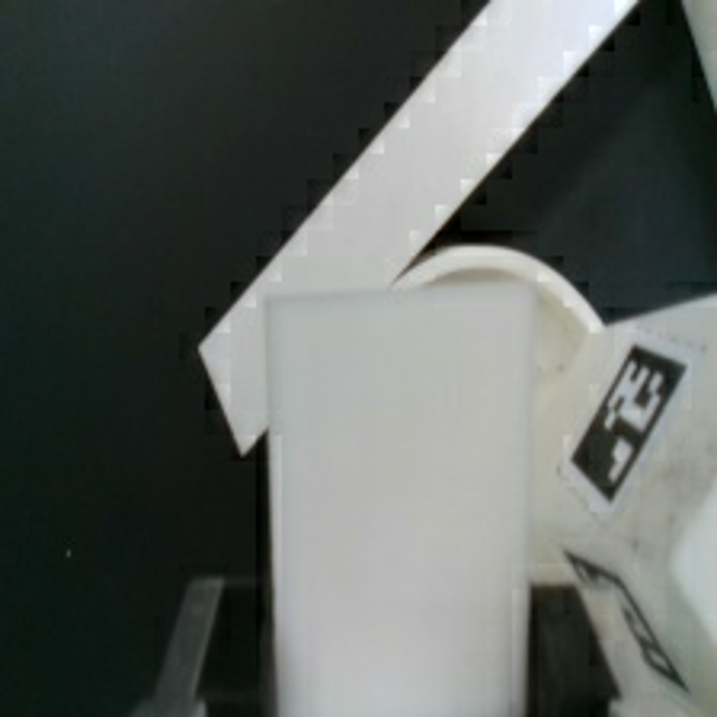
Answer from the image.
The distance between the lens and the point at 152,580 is 17 centimeters.
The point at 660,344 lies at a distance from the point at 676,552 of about 3 centimeters.
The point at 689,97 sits 16 centimeters from the camera.
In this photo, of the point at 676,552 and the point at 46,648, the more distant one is the point at 46,648.
